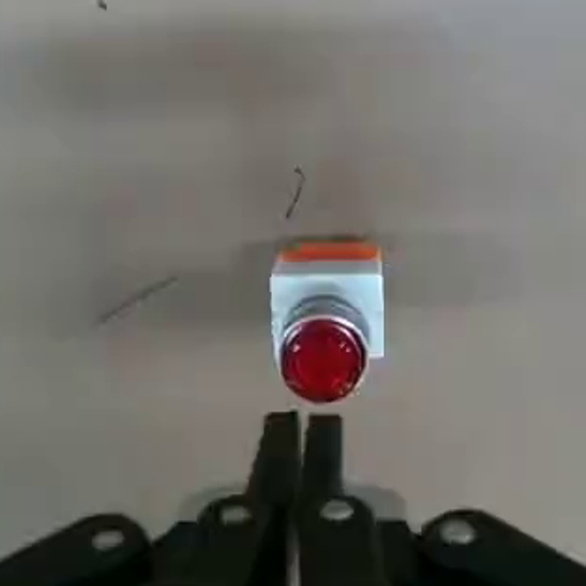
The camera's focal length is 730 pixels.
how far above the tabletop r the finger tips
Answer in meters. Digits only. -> 0.131
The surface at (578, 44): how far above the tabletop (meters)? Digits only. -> 0.000
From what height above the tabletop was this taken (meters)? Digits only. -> 0.268
